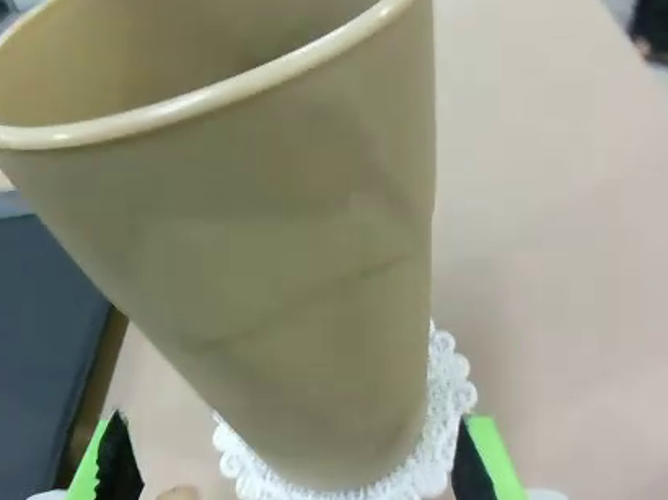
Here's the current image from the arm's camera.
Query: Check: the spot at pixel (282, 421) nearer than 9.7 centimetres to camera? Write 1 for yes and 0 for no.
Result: 0
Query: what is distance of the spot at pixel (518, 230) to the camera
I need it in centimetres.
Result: Roughly 24.6 centimetres
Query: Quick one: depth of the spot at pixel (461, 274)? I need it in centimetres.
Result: Roughly 23.6 centimetres
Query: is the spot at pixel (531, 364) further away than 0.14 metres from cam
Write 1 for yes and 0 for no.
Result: 1
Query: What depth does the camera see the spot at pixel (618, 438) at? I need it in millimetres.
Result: Roughly 176 millimetres
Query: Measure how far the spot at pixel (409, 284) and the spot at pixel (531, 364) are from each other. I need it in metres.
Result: Roughly 0.108 metres
